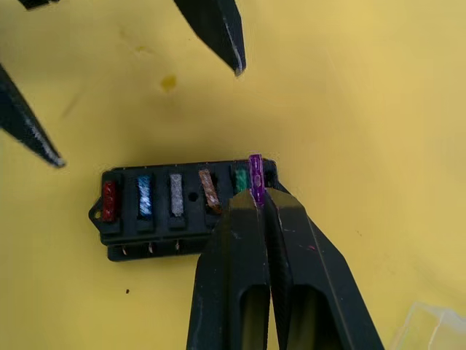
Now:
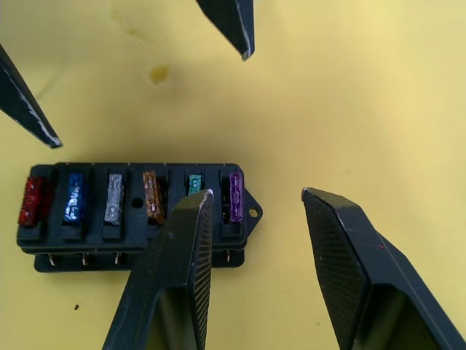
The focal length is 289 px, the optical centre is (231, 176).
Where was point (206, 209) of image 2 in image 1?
on the gripper
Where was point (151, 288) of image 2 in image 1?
on the gripper
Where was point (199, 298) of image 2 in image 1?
on the gripper
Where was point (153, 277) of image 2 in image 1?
on the gripper
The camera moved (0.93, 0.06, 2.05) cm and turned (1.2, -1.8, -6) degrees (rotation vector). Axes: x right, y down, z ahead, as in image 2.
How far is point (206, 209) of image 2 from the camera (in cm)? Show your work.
Same point in image 1: it moves with the camera, so can't triangulate
Depth by eye ≈ 8.6 cm
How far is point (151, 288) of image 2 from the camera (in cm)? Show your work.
Same point in image 1: it moves with the camera, so can't triangulate
Depth by eye ≈ 5.8 cm
